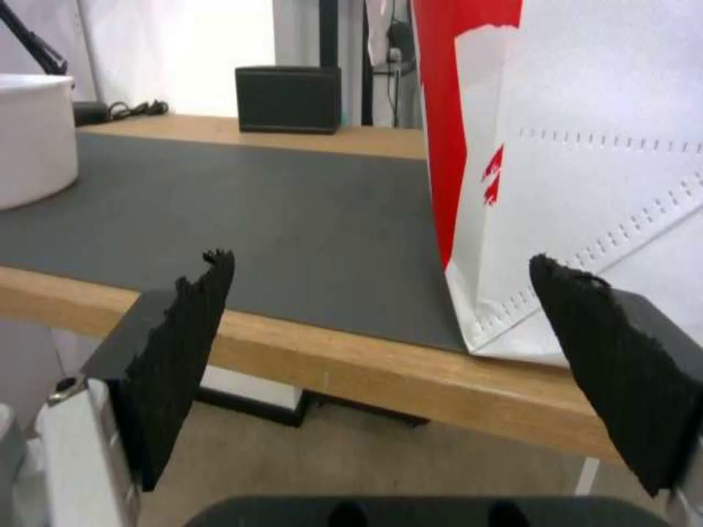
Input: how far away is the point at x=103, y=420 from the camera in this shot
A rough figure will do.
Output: About 70mm.
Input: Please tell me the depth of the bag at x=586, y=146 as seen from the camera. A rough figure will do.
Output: About 164mm.
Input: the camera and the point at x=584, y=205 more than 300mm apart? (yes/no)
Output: No.
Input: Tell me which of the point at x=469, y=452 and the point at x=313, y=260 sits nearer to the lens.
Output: The point at x=313, y=260.
